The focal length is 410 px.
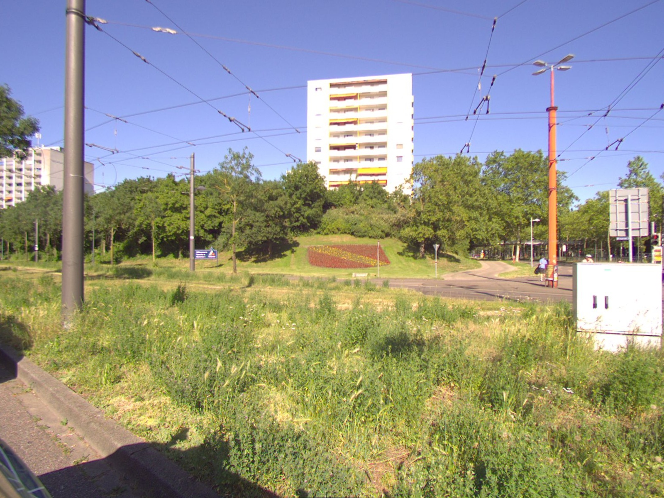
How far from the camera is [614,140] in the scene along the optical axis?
1400 centimetres

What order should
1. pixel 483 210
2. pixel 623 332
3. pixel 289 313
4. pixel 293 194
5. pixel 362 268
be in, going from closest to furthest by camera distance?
pixel 623 332 < pixel 289 313 < pixel 362 268 < pixel 293 194 < pixel 483 210

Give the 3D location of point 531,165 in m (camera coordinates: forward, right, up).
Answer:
(70.09, 33.77, 13.73)

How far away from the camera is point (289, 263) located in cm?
4599

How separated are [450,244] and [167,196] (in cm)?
3618

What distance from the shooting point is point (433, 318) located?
29.8ft

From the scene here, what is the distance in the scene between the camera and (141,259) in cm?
6308

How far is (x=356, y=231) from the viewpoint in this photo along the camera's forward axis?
53.2 m

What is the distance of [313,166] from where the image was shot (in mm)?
53701

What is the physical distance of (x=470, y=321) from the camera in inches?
365

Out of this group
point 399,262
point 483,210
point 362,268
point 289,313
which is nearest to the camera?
point 289,313

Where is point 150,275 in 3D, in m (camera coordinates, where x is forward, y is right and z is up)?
(24.37, -10.67, -1.53)

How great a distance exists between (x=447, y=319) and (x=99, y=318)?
658 centimetres

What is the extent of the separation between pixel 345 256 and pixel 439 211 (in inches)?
451

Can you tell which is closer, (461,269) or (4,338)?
(4,338)

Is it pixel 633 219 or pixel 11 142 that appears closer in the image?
pixel 11 142

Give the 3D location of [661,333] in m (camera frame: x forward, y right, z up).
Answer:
(6.24, 4.95, -1.23)

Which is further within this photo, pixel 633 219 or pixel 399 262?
pixel 399 262

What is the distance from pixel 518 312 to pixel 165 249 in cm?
5889

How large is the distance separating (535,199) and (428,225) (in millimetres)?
30960

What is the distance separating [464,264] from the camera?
5096 cm

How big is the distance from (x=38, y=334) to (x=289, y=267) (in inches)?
1513

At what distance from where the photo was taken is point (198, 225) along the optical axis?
5351 cm
